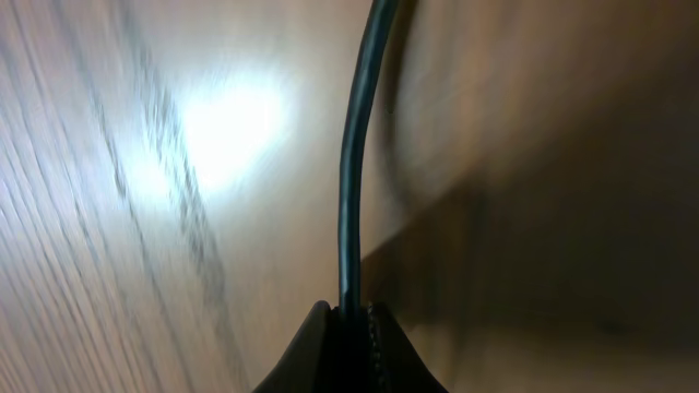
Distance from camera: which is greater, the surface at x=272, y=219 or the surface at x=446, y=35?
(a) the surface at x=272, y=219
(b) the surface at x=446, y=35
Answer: a
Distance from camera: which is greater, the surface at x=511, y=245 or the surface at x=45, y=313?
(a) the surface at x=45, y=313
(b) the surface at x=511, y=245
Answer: a
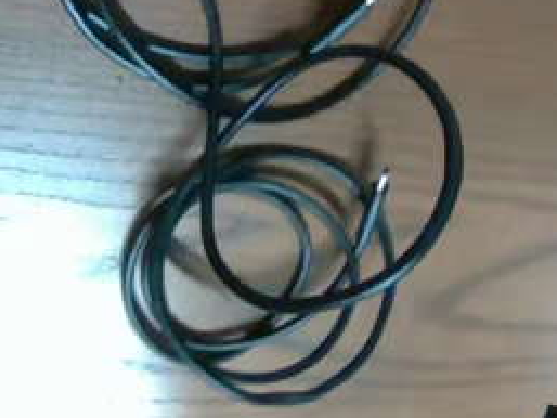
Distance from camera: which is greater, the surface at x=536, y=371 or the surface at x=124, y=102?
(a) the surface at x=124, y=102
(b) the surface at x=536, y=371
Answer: b
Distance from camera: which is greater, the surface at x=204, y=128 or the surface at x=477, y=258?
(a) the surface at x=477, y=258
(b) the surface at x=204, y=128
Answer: a
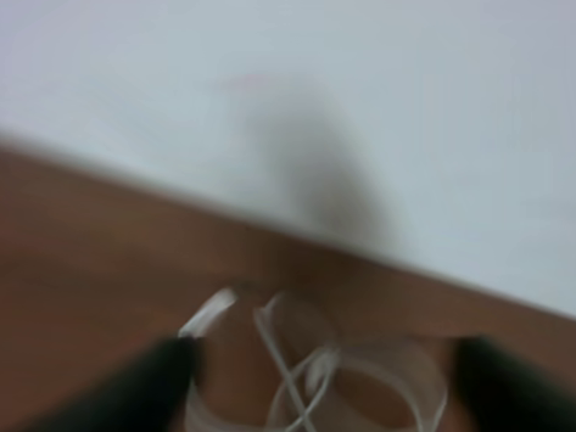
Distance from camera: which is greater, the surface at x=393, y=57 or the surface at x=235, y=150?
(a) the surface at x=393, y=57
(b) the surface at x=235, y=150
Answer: b
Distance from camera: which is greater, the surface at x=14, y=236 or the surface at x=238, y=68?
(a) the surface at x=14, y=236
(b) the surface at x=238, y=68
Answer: a
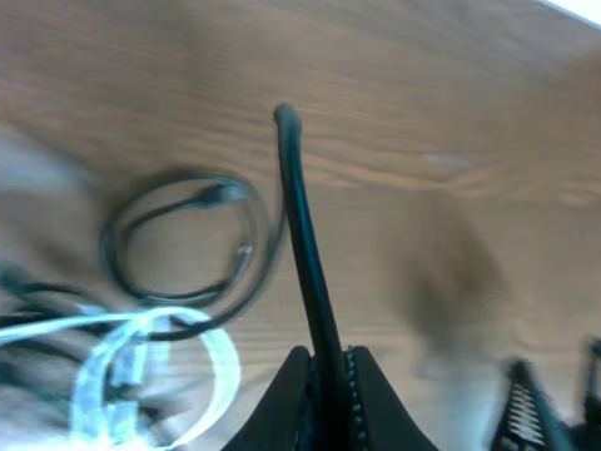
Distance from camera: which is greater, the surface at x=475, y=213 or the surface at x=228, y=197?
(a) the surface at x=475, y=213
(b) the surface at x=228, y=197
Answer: a
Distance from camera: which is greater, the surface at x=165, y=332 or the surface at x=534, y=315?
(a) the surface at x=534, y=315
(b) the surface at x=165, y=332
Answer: a
